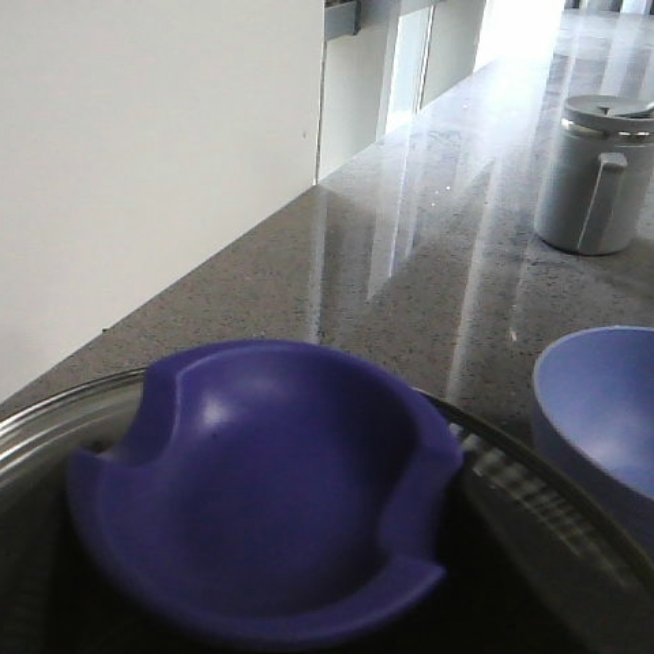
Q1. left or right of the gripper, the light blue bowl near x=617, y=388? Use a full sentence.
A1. In this image, the light blue bowl sits on the gripper's right.

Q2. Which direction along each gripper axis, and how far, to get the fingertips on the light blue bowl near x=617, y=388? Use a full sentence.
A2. The TCP reaches the light blue bowl near x=617, y=388 after a tool-frame translation of 19.9 cm right, 10.7 cm down and 23.5 cm forward.

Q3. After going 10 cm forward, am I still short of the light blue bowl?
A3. yes

